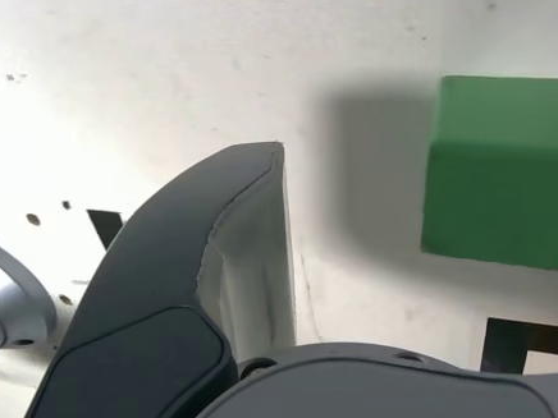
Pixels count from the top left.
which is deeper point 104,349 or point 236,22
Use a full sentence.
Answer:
For point 104,349 versus point 236,22, the deeper object is point 236,22.
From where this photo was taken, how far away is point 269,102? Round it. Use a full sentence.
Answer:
Point 269,102 has a depth from the camera of 18 cm.
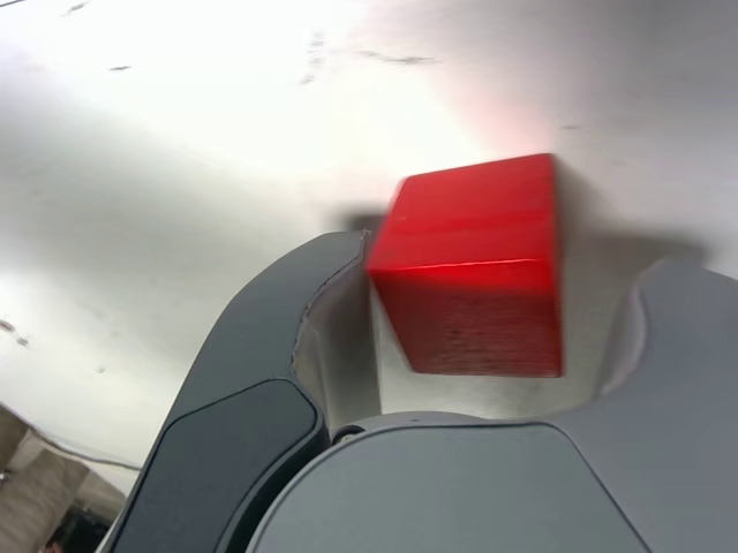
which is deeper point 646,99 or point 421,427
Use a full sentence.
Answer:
For point 646,99 versus point 421,427, the deeper object is point 646,99.
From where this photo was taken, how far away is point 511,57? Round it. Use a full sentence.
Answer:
Point 511,57 has a depth from the camera of 10 cm.
